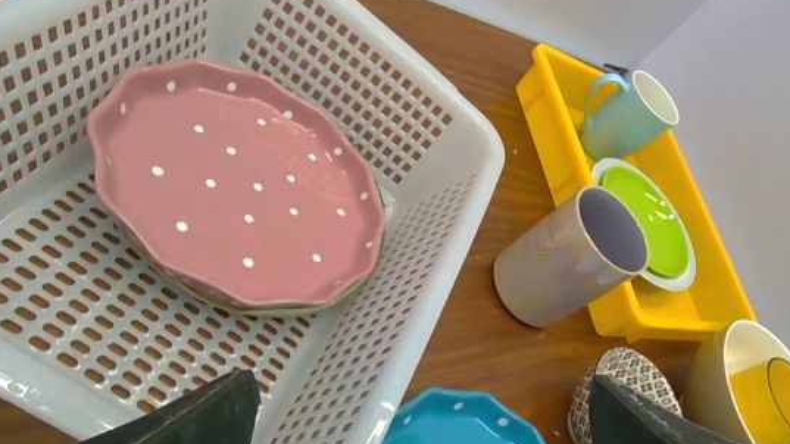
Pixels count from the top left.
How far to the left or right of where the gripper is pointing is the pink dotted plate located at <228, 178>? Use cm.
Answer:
14.0 centimeters to the left
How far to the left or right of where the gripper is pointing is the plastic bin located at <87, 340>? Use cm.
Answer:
19.4 centimeters to the left
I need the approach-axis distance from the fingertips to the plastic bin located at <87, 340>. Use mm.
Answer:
approximately 110 millimeters
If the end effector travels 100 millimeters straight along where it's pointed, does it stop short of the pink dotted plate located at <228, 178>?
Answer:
yes
